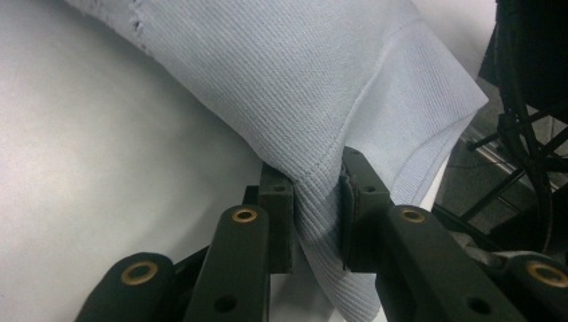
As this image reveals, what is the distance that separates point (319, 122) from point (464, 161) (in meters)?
1.149

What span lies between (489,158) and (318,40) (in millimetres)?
1229

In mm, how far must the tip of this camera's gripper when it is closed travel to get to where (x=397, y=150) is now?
55

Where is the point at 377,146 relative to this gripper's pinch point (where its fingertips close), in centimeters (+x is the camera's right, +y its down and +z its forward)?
(3.3, -1.4, 2.1)

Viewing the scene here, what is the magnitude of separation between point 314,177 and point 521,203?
1194 mm

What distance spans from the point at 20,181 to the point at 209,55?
0.285ft

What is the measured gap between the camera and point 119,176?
0.378ft

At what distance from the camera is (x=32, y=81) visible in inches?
4.87

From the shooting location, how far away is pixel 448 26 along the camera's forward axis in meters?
0.234

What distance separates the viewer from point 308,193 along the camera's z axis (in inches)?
3.44

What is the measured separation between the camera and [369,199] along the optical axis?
0.253ft

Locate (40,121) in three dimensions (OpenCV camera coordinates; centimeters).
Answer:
(-9.9, -1.6, 11.7)

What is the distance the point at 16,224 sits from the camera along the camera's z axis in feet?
0.325

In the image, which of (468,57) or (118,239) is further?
(468,57)

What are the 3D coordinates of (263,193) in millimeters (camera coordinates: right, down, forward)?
(-6, 9, 78)

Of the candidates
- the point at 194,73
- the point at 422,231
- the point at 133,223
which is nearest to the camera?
the point at 422,231

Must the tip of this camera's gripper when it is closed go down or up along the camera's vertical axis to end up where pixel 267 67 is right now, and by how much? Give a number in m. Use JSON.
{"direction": "up", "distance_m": 0.034}

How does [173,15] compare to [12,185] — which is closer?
[173,15]

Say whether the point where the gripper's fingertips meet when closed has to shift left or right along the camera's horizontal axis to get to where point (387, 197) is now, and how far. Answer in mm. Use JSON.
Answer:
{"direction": "right", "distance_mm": 18}

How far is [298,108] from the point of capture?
86mm

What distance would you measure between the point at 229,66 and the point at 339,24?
40 millimetres

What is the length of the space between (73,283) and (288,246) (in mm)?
75

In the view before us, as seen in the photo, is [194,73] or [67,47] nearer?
[194,73]

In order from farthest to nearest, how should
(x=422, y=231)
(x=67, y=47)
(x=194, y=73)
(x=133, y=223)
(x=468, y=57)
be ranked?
(x=468, y=57) > (x=67, y=47) > (x=133, y=223) > (x=194, y=73) > (x=422, y=231)

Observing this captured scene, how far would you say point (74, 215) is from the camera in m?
0.105

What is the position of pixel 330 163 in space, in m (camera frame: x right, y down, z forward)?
(0.014, 0.000, 0.089)

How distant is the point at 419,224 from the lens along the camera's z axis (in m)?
0.068
